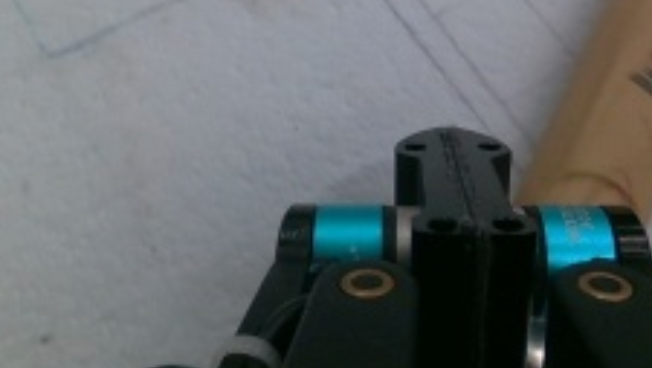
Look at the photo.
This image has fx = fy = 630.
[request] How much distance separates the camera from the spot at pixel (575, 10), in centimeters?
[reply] 12.7
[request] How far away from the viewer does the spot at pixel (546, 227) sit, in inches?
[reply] 3.1
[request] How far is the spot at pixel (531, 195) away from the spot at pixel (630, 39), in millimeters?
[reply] 47
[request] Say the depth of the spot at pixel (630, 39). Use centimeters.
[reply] 11.5
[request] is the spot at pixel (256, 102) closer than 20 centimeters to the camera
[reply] yes
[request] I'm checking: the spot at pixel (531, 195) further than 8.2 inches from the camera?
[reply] no
